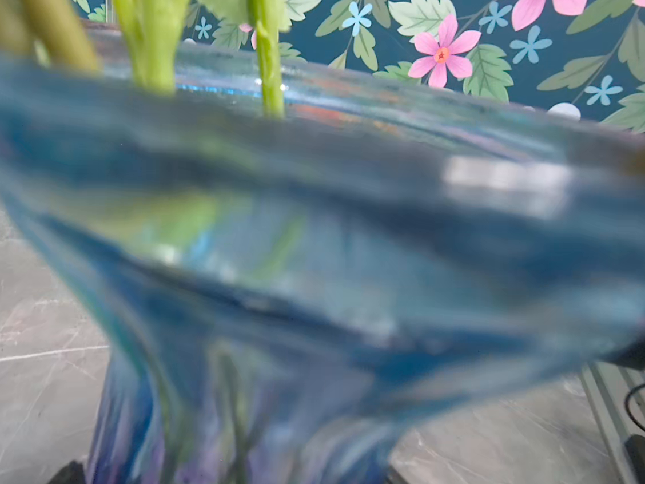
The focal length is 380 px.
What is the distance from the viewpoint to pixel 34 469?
0.598 feet

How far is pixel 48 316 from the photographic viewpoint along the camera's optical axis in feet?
0.934

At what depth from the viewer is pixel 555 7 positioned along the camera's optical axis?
48.8 centimetres

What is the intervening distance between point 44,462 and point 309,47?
0.545m

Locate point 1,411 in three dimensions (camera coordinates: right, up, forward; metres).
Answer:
(-0.207, -0.103, 0.202)

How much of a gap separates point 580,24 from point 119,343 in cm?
56.3

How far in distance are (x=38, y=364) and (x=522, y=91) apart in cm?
56.5

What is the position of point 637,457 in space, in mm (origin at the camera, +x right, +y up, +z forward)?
(233, -157, 351)

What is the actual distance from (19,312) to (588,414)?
0.501 m

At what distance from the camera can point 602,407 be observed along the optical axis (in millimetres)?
404

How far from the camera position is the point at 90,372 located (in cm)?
25.1

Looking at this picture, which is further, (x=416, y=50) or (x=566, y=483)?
(x=416, y=50)

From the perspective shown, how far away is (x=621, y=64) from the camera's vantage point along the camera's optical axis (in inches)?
19.30

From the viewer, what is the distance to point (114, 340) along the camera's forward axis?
2.31 inches

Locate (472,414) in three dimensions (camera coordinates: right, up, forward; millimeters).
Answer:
(116, -132, 340)

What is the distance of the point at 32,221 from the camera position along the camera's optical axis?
0.058 m

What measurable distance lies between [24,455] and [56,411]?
0.032 m

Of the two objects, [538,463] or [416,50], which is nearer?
[538,463]

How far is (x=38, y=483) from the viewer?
17.7 centimetres
